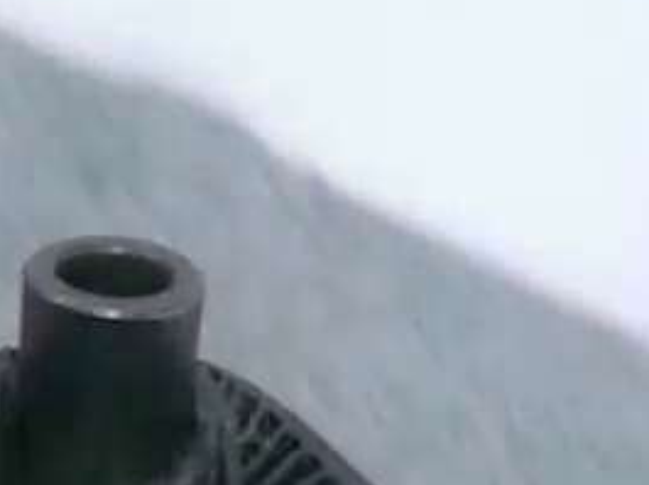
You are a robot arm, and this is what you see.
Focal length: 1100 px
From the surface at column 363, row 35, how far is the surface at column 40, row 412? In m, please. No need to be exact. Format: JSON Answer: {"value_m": 0.27}
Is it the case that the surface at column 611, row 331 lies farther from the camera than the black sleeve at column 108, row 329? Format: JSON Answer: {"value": true}
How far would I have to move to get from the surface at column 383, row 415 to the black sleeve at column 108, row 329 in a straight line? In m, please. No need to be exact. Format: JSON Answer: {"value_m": 0.23}
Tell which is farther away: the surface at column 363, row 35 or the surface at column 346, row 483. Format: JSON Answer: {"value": "surface at column 363, row 35"}
